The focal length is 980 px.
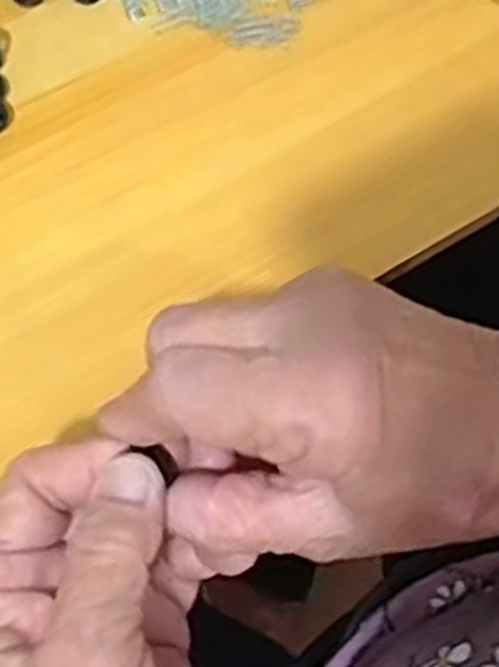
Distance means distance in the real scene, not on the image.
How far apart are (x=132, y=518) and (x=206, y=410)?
4.2cm

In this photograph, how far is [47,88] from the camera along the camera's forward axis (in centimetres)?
44.6

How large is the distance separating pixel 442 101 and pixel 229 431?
24.5 centimetres

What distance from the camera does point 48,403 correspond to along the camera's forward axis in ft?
1.26

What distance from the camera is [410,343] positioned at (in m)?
0.27

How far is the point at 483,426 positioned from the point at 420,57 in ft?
0.78

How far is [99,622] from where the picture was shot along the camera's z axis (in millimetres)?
261

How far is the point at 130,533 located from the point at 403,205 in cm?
20.8

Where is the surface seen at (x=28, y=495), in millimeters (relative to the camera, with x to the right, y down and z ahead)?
(-67, 49, 299)

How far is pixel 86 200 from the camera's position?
16.63 inches

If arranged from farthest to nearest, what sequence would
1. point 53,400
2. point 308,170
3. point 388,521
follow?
1. point 308,170
2. point 53,400
3. point 388,521

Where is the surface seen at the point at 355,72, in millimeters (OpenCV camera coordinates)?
(49, -121, 447)

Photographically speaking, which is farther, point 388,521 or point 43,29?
point 43,29

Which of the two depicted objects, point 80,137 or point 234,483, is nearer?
point 234,483

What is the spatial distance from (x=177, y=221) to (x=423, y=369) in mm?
176

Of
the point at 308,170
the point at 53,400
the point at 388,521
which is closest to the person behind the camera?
the point at 388,521

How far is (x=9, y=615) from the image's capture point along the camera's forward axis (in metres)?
0.28

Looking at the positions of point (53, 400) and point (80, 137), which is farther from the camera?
point (80, 137)

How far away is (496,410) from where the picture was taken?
0.28 meters

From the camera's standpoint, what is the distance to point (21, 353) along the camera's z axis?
1.284ft

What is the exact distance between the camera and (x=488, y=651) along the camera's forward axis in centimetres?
33.4

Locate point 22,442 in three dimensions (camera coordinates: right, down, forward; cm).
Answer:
(-8.8, 4.2, 37.9)

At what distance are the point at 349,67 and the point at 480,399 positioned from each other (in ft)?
0.73
